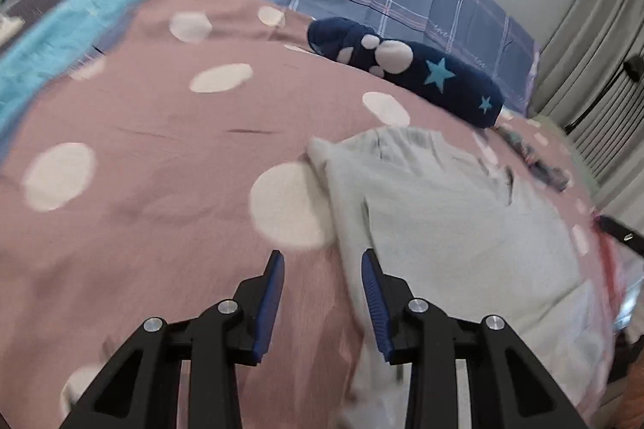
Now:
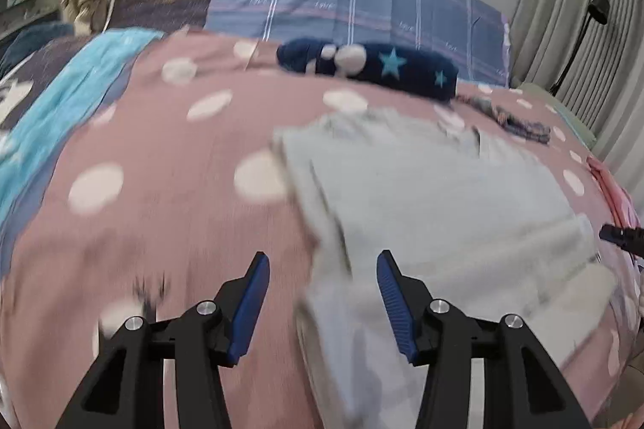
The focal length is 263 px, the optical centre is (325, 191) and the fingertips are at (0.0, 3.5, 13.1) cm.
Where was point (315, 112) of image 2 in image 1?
[354, 116]
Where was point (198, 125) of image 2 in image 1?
[205, 104]
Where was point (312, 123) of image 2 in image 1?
[358, 137]
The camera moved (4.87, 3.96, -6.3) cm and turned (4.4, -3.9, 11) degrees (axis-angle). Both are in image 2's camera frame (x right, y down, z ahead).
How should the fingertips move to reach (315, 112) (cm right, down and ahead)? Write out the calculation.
Same point in image 1: (354, 116)
Lens distortion: small
Corrected for the turn = (354, 116) rotated by (-4.4, 3.9, -11) degrees = (359, 131)
Shift in x = 359 - 315 = 44 px
Pixels from centre = 359 - 325 = 34 px
Depth = (focal length * move right - pixels from centre * move ahead) / shift = (263 * 4.87 - 34 * (-6.3)) / 44 = (1280.81 - (-214.2)) / 44 = 1495.01 / 44 = 34.0 cm
Right of the camera ≈ -1.4 cm
Down from the camera ≈ -10.6 cm
From the fingertips = (right, down, depth) - fingertips = (-1.4, -10.6, 34.0) - (0.0, 3.5, 13.1) = (-1.4, -14.1, 20.9) cm
Between the fingers? no
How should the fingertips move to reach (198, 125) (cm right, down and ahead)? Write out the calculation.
Same point in image 1: (205, 104)
Lens distortion: too large to triangulate
Depth ≈ 28.8 cm
Right of the camera ≈ -15.5 cm
Down from the camera ≈ -8.1 cm
From the fingertips = (right, down, depth) - fingertips = (-15.5, -8.1, 28.8) - (0.0, 3.5, 13.1) = (-15.5, -11.6, 15.7) cm
Between the fingers? no
